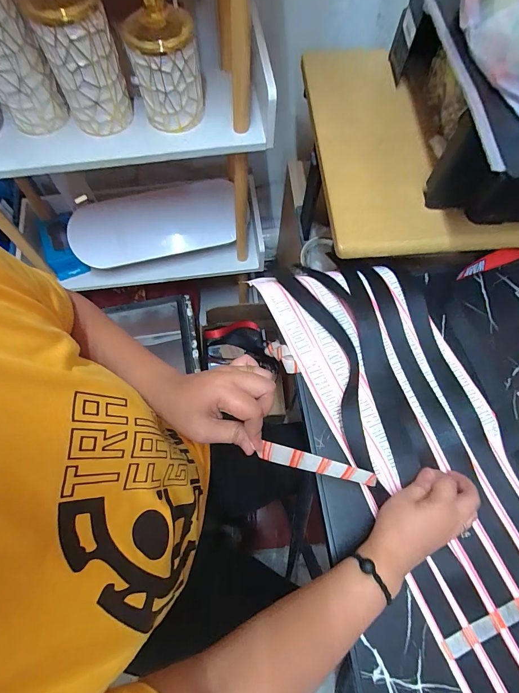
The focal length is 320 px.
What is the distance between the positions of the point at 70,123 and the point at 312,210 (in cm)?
43.8

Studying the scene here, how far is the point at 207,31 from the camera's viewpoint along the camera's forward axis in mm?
660

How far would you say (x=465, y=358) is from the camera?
46.2cm

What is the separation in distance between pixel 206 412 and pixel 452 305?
401 millimetres

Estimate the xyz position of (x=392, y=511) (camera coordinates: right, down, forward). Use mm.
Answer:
(143, 184, 331)

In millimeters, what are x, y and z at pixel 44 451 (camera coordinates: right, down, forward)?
(-140, 71, 193)

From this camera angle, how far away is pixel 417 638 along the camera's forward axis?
12.26 inches

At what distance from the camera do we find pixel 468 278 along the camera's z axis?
1.676 feet

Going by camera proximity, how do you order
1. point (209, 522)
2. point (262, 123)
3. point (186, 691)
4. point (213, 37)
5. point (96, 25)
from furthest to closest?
point (213, 37) → point (262, 123) → point (96, 25) → point (209, 522) → point (186, 691)

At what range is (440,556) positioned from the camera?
0.340 meters

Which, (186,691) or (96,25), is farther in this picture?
(96,25)

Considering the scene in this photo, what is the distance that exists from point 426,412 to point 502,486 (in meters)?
0.123

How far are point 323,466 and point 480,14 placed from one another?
0.552 metres

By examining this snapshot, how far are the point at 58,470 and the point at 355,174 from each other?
0.563 metres

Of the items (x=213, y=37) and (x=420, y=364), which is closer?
(x=420, y=364)

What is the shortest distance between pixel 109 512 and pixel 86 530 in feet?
0.067

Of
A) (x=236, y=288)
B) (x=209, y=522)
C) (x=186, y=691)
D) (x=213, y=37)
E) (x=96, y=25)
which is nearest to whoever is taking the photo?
(x=186, y=691)

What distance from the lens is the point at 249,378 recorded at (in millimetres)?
288

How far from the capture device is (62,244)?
79.6 centimetres

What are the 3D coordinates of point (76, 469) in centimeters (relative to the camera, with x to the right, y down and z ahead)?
(-13.1, 9.1, 21.0)

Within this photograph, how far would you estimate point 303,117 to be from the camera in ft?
2.820

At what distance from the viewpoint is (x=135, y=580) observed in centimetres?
21.1

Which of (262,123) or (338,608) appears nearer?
(338,608)
